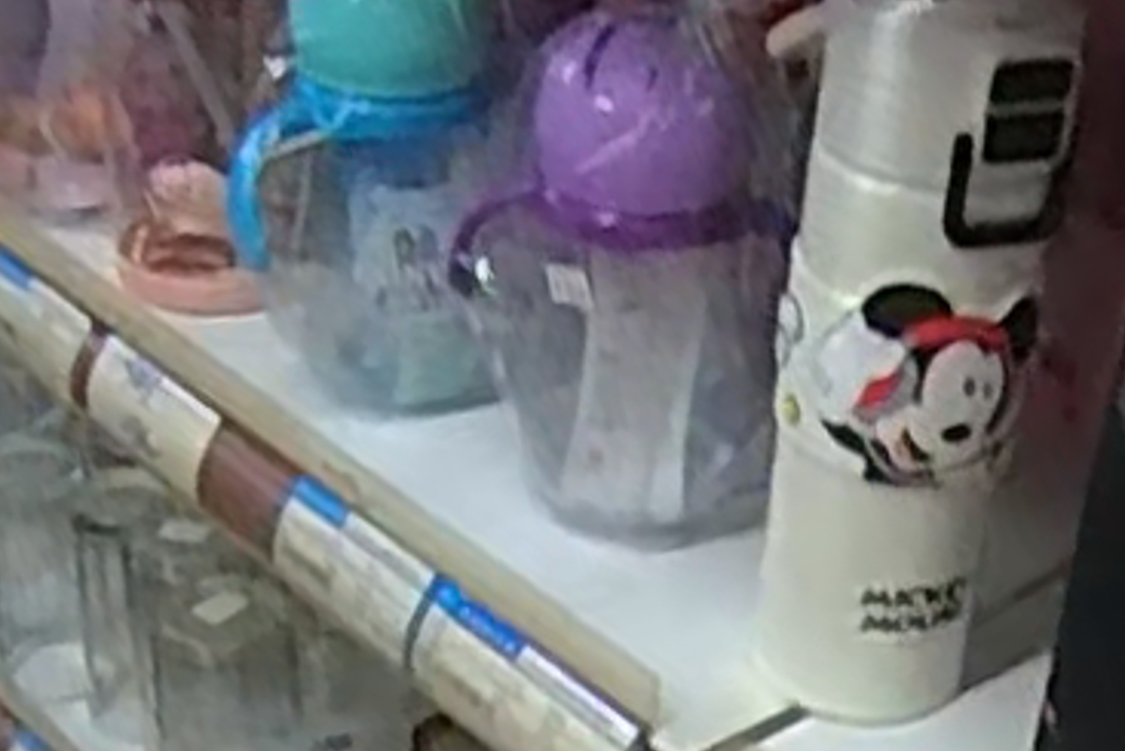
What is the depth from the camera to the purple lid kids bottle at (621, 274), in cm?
63.7
